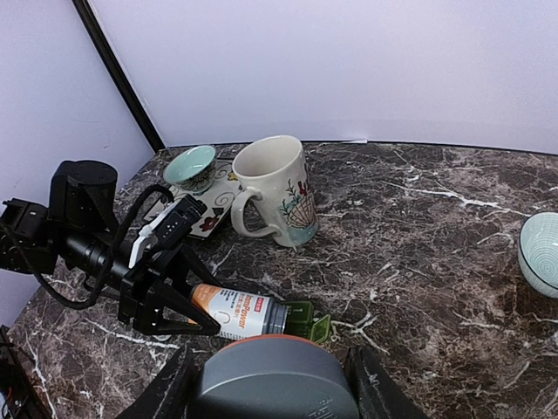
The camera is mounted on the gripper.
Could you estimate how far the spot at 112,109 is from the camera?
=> 77 cm
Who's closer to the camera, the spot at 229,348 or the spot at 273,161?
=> The spot at 229,348
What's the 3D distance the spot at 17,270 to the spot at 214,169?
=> 40 cm
